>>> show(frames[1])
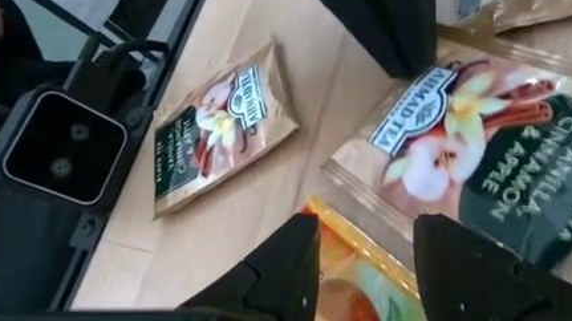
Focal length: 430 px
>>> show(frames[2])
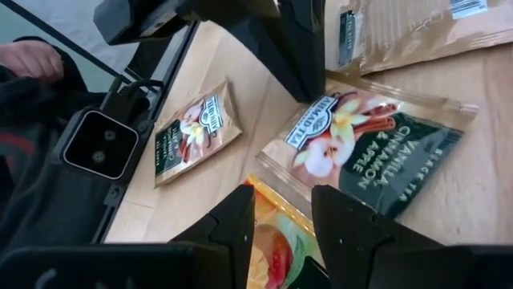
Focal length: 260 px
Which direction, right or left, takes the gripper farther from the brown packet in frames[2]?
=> left
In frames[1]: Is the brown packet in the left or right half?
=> right
